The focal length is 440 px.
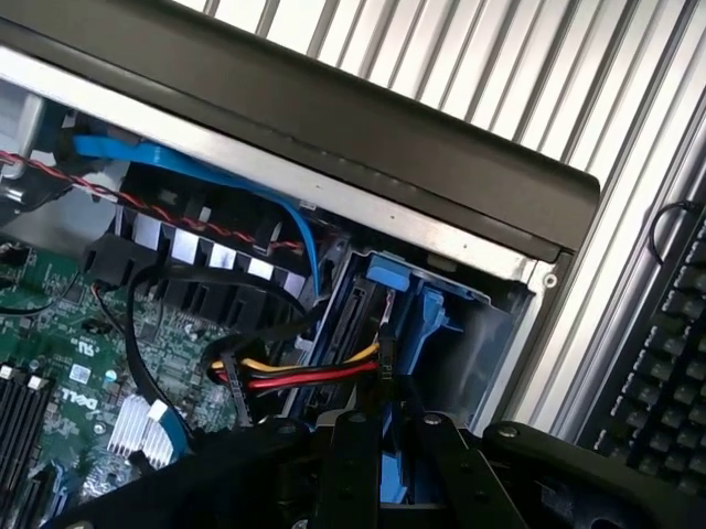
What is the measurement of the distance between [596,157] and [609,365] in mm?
164

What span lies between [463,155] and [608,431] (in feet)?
0.919

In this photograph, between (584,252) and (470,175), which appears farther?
(584,252)

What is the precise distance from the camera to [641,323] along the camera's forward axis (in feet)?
1.086

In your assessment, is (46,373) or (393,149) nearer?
(393,149)

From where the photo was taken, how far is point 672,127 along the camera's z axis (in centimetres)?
32.7

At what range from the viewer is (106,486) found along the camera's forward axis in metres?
0.322

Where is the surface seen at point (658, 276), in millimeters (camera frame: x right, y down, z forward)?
(237, 5, 333)

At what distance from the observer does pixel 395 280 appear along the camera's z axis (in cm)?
16.5

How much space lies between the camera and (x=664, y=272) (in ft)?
1.075

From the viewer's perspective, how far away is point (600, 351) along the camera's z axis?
0.343 meters

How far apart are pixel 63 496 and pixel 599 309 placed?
426 mm

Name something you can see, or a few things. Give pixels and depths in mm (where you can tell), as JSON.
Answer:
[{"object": "black keyboard", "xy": [662, 365], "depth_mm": 304}, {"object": "blue flat cable", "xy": [202, 170]}, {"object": "green motherboard", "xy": [65, 331], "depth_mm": 311}, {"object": "disk", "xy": [414, 320], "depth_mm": 211}]

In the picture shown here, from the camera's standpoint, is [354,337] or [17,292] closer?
[354,337]

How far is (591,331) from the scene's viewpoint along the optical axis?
34.1cm

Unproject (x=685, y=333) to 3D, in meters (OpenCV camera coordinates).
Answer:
(0.242, 0.047, 0.311)

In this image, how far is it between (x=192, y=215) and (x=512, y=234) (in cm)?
14.7

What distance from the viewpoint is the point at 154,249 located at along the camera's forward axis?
23.0cm
